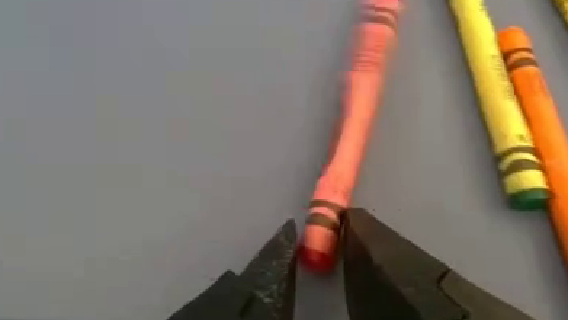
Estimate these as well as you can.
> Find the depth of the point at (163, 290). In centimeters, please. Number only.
10.5
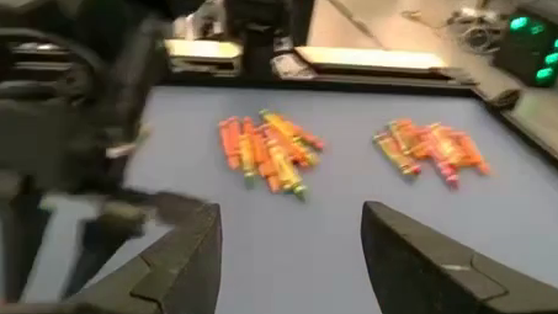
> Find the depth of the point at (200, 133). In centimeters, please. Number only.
49.0
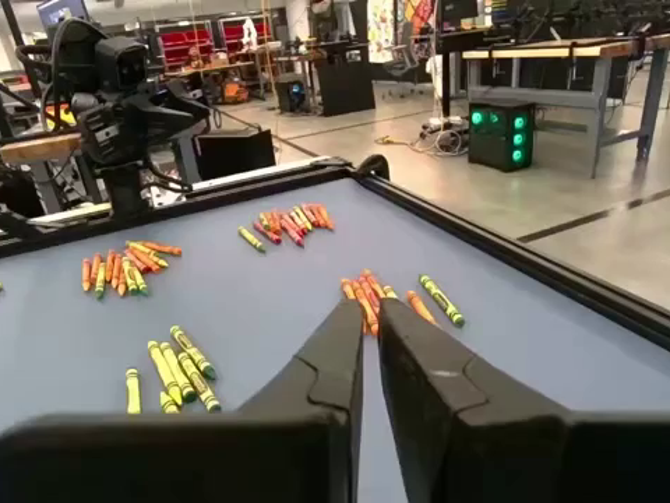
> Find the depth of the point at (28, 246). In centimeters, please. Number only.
64.7
